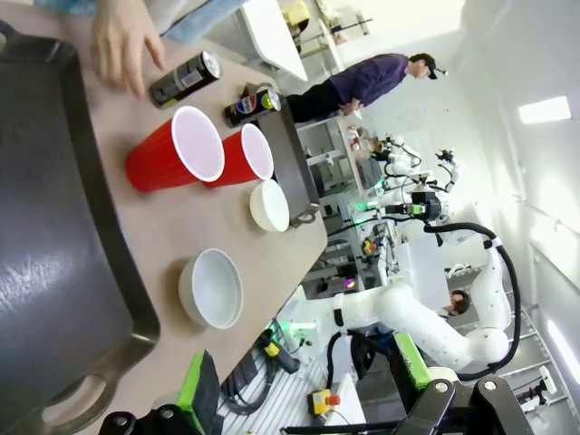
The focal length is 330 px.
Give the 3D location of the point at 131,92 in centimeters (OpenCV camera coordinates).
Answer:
(-22.2, -18.2, 40.2)

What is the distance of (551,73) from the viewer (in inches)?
80.30

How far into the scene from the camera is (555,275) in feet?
9.745

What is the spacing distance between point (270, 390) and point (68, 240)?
2.359 feet

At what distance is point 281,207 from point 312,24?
3281mm

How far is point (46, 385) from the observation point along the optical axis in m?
0.218

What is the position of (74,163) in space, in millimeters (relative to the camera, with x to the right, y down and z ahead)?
(-239, -66, 308)

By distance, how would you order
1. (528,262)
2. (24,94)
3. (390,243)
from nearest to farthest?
(24,94) < (390,243) < (528,262)

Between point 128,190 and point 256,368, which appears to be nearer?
point 128,190

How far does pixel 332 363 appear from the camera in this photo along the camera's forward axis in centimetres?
121.2

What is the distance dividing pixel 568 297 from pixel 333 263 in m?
2.840

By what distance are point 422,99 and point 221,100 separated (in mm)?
4352

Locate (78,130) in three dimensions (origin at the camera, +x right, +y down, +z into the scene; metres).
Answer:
(-0.238, -0.104, 0.307)

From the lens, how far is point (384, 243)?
8.562ft

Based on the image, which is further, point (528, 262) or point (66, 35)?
point (528, 262)

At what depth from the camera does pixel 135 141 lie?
0.401m

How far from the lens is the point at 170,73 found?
0.431 meters

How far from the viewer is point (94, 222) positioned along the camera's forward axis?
12.68 inches

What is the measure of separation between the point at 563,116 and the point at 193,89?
3125 mm

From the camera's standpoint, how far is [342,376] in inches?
51.65

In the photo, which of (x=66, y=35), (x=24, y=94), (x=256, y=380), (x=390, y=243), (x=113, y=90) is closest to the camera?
(x=24, y=94)

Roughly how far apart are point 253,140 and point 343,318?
2.219ft

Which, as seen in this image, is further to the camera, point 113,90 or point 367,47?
point 367,47
